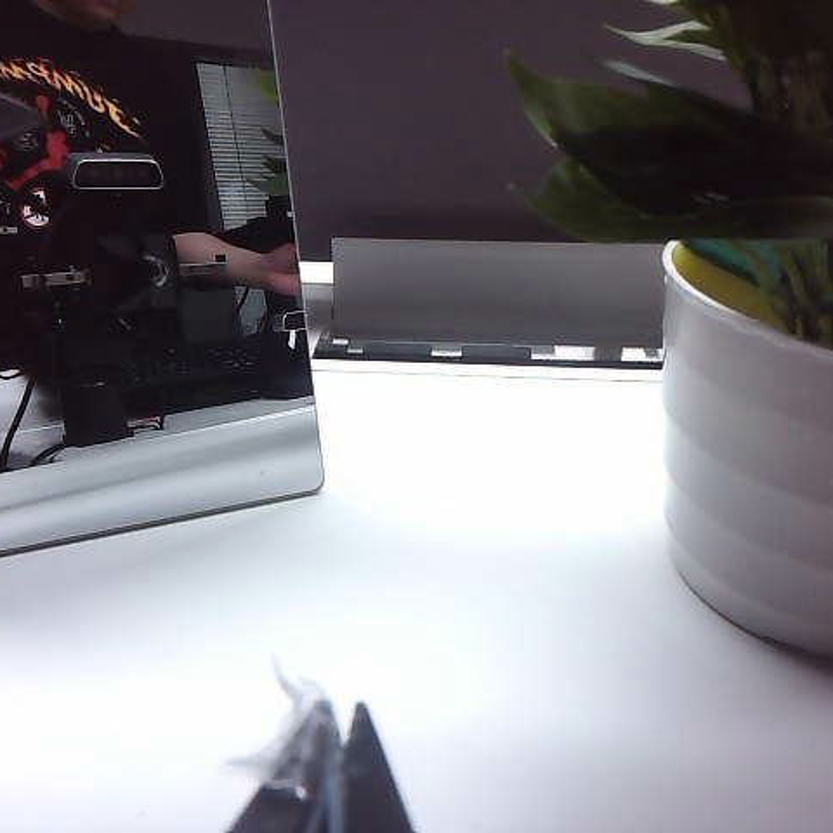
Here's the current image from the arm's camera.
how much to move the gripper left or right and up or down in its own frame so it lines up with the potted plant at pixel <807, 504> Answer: The alignment correction needed for the potted plant at pixel <807, 504> in the gripper's frame is 13.9cm right and 7.4cm down.
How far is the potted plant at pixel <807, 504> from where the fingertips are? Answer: Measured at the fingertips, my distance to the potted plant at pixel <807, 504> is 22.0cm.
